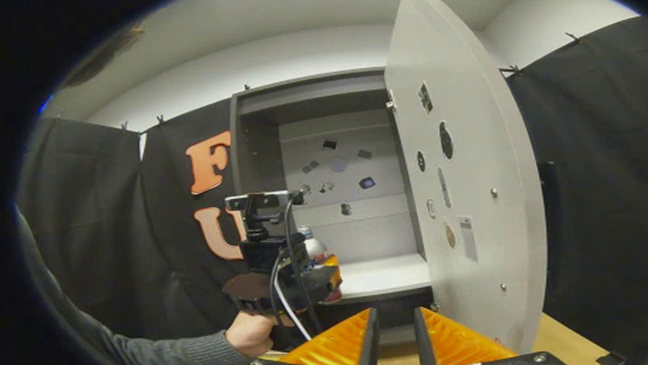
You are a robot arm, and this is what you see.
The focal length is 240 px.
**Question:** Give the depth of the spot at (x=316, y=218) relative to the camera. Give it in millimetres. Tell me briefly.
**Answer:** 901 mm.

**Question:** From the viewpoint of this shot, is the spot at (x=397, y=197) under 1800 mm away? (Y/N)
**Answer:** Y.

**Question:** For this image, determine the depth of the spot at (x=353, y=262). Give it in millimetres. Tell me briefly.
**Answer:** It's roughly 863 mm from the lens.

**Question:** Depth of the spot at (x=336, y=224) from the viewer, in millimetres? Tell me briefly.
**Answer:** 892 mm, roughly.

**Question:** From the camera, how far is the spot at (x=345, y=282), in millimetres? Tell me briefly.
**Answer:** Roughly 662 mm.

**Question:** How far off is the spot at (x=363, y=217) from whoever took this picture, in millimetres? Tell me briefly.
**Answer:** Roughly 879 mm.

